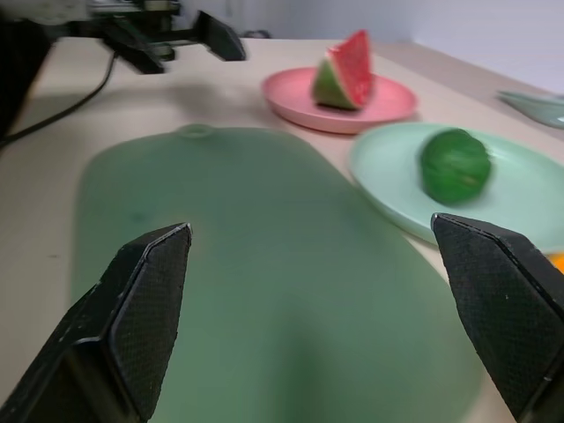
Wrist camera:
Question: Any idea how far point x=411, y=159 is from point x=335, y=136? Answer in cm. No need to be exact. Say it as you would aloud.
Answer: eight centimetres

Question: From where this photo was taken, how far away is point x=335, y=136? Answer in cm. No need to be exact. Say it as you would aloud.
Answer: thirty-eight centimetres

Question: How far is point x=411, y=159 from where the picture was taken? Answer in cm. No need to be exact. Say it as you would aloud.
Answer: thirty-four centimetres

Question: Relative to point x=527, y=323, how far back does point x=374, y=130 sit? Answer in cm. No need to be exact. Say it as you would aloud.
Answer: twenty-nine centimetres

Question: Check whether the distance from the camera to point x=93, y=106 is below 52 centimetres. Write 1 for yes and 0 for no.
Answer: 1

